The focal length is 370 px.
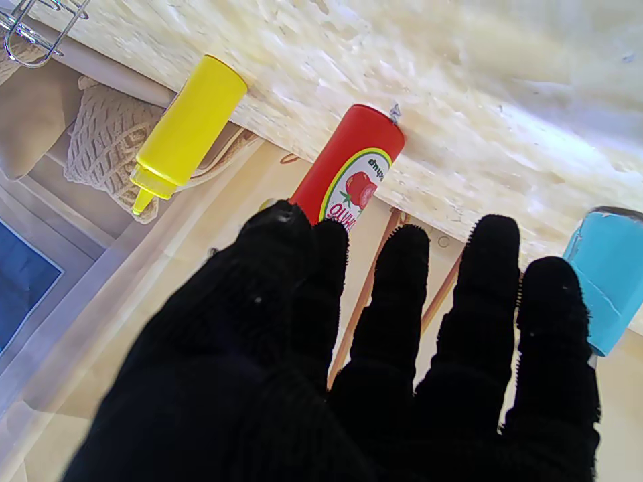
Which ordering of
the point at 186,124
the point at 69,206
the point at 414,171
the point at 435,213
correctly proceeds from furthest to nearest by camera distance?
the point at 69,206
the point at 435,213
the point at 186,124
the point at 414,171

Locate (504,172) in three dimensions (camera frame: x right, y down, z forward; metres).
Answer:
(0.108, -0.040, 0.209)

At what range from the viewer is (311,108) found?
11.86 inches

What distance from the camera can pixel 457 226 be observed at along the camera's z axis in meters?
0.370

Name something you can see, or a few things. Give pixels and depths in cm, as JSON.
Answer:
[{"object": "blue shaker", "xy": [618, 274], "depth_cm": 17.1}, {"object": "red bottle", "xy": [353, 171], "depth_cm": 23.5}]

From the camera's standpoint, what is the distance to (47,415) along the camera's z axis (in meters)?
0.477

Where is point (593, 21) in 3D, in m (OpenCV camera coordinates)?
(0.078, -0.063, 0.100)

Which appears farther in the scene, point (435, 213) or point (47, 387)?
point (47, 387)

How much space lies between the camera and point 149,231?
53.3cm

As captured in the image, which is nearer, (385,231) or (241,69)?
(241,69)

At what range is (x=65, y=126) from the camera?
627 mm

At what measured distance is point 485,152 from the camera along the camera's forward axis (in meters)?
0.203

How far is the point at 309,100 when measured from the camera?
0.949 ft

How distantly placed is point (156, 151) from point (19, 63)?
0.630m

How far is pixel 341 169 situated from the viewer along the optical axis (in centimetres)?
23.5

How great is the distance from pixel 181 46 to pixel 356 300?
33.2 centimetres

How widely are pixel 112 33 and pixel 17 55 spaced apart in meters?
0.409

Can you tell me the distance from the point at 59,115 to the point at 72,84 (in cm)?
6.6
